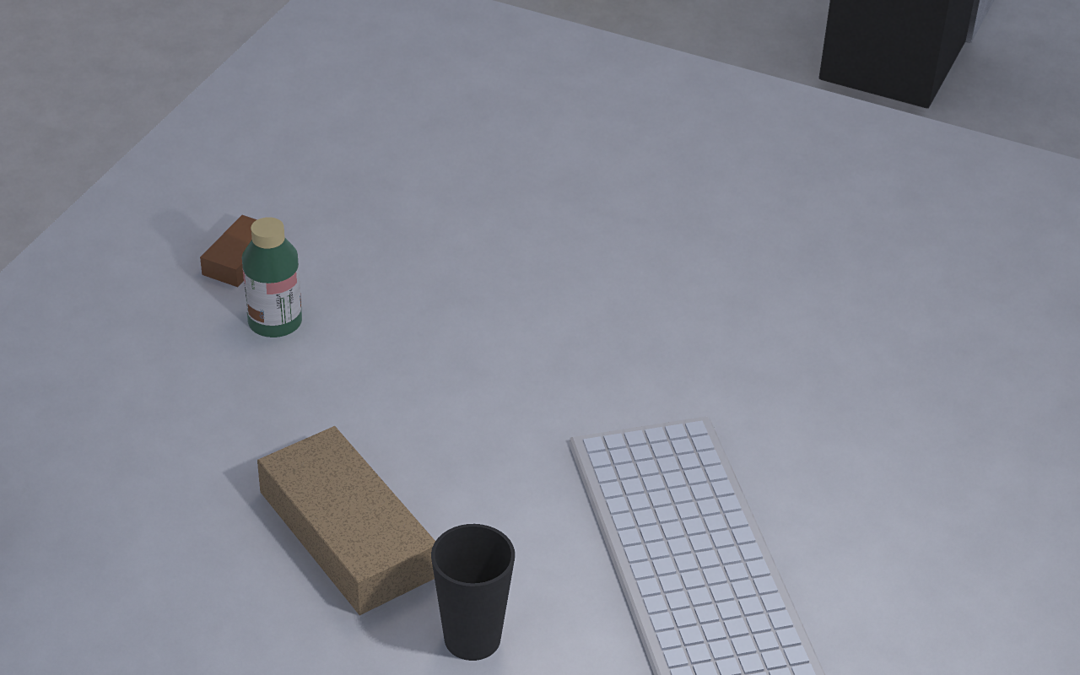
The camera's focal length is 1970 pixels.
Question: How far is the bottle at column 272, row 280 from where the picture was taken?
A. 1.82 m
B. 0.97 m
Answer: A.

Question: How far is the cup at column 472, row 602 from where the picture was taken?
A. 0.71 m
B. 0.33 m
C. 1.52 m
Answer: C.

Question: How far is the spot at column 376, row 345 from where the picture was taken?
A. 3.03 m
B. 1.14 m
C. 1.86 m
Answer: C.

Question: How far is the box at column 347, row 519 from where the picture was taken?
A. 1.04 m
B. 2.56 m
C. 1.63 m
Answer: C.

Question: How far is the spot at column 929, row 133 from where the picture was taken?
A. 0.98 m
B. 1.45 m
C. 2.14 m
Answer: C.

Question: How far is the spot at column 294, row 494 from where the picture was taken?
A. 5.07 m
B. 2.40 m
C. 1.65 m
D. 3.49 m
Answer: C.

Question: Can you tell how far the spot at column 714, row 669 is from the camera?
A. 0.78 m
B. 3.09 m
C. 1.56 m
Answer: C.

